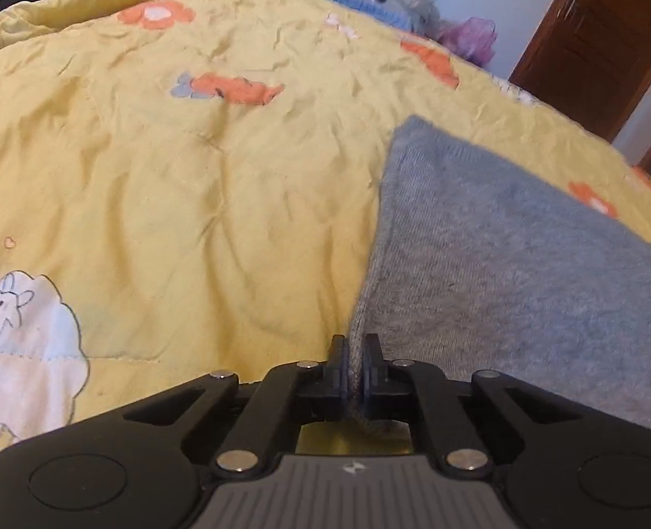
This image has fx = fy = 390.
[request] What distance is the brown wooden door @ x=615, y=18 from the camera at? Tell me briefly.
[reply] It's 1.523 m away.
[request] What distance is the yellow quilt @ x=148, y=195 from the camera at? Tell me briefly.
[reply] 0.174 m.
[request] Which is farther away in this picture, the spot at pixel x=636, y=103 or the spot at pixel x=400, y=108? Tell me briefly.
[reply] The spot at pixel x=636, y=103.
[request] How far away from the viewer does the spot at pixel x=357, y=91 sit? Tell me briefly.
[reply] The depth is 0.338 m.
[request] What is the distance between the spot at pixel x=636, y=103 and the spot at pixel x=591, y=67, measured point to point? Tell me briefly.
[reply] It comes to 0.467 m.
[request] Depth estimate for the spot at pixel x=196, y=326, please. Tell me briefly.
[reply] Approximately 0.143 m.
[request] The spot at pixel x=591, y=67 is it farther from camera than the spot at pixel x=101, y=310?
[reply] yes
